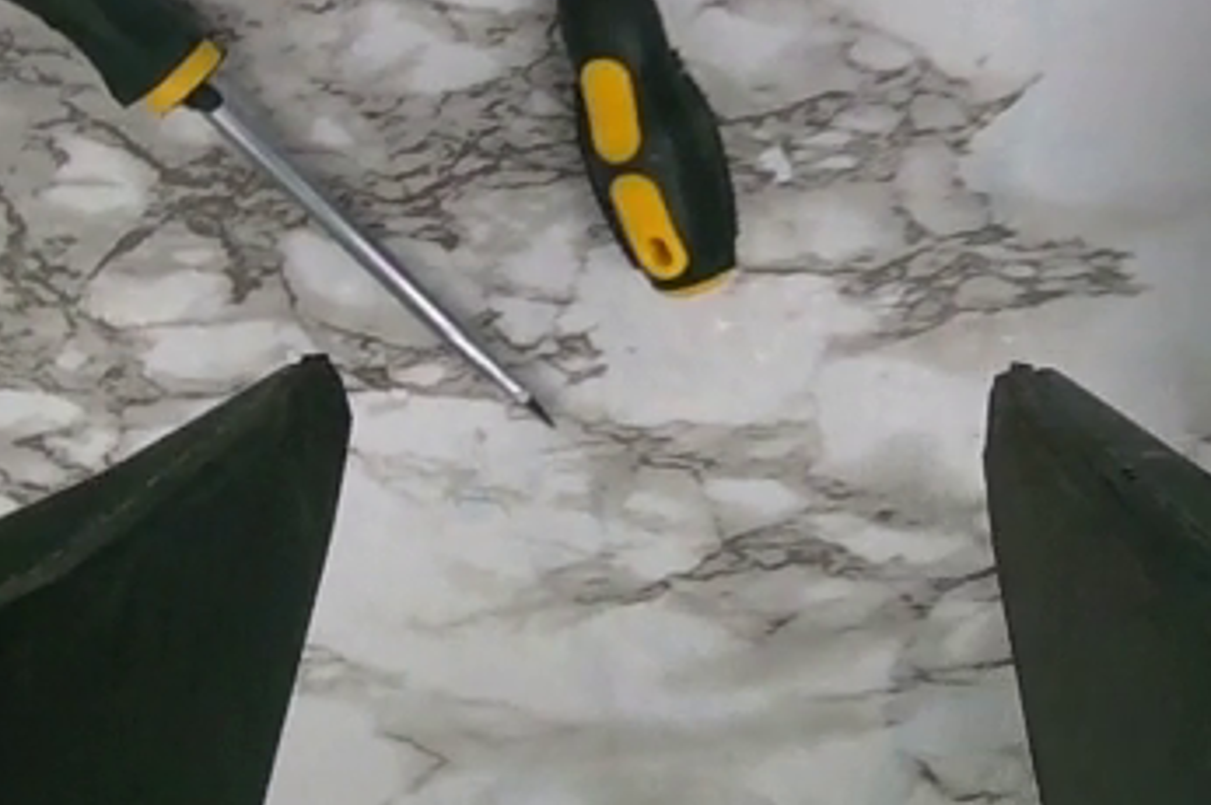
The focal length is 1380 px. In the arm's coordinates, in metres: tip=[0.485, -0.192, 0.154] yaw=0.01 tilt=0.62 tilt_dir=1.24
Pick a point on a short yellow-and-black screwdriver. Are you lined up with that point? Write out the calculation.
Short yellow-and-black screwdriver: pixel (635, 120)
Spot straight below the gripper: (545, 130)
Offset right in the image ≈ 0.014 m
Offset up in the image ≈ 0.006 m
Image right, in the arm's axes = (cos(yaw), sin(yaw)) = (cos(0.01), sin(0.01)) = (1.000, 0.010)
Image up, in the arm's axes = (-sin(yaw), cos(yaw)) = (-0.010, 1.000)
Move = offset right × image right + offset up × image up = 0.014 × (1.000, 0.010) + 0.006 × (-0.010, 1.000) = (0.014, 0.006) m
Target = tip + move = (0.485, -0.192) + (0.014, 0.006) = (0.499, -0.186) m
Length of the move = √(0.014² + 0.006²) = 0.015 m
Lined up (within 0.02 m)? 0.015 < 0.02, so yes
